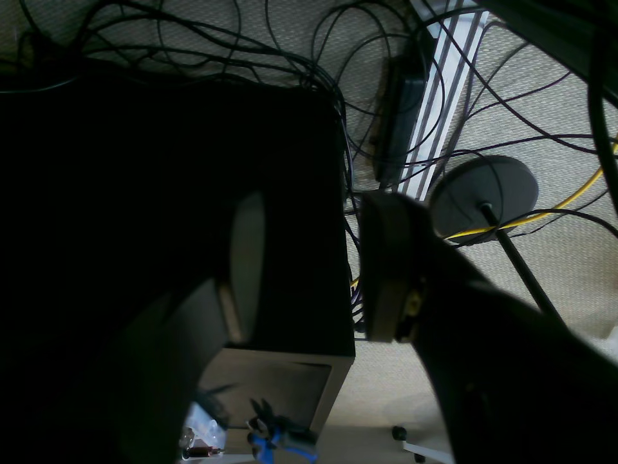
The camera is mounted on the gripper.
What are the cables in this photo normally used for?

Cables are normally used to carry electrical power or signals between devices.

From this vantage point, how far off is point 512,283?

~926 millimetres

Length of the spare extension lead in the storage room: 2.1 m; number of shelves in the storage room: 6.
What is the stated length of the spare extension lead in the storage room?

2.1 m

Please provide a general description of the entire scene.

The photo shows a dim, cluttered area with a large dark box-like object on the left and many thin cables tangled over a light, textured surface. Dark gripper fingers extend into view from the bottom, out of focus. A round dark base with a rod attached is on the right, and some blue items are visible near the bottom.

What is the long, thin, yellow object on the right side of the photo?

A yellow cable.

